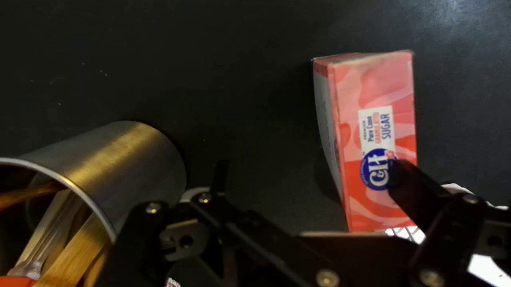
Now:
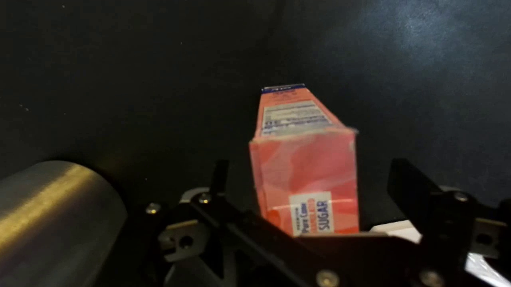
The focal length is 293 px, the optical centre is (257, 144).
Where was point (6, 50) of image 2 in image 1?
[93, 22]
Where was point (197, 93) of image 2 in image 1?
[255, 63]
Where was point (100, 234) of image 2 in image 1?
[167, 182]
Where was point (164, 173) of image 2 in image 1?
[220, 135]
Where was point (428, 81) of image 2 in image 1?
[467, 54]
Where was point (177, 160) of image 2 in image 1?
[232, 124]
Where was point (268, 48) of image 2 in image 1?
[321, 22]
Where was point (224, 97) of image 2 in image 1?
[279, 66]
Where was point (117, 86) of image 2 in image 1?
[185, 55]
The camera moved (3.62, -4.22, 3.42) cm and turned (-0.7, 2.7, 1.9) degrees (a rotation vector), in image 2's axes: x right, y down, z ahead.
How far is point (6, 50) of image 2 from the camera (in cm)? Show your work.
In image 1: (93, 22)
Lens distortion: small
Without the rotation = (93, 22) rotated by (0.7, -2.7, -1.9) degrees = (69, 20)
Shift in x = 69 - 6 = 63 px
Pixels from centre = 69 - 257 = -188 px
Depth = (focal length * move right - pixels from centre * move ahead) / shift = (293 * 3.62 - (-188) * 3.42) / 63 = (1060.66 - (-642.96)) / 63 = 1703.62 / 63 = 27.0 cm
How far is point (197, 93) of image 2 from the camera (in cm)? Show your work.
In image 1: (255, 63)
Lens distortion: small
Without the rotation = (255, 63) rotated by (0.7, -2.7, -1.9) degrees = (238, 59)
Shift in x = 238 - 197 = 41 px
Pixels from centre = 238 - 257 = -19 px
Depth = (focal length * move right - pixels from centre * move ahead) / shift = (293 * 3.62 - (-19) * 3.42) / 41 = (1060.66 - (-64.98)) / 41 = 1125.64 / 41 = 27.5 cm
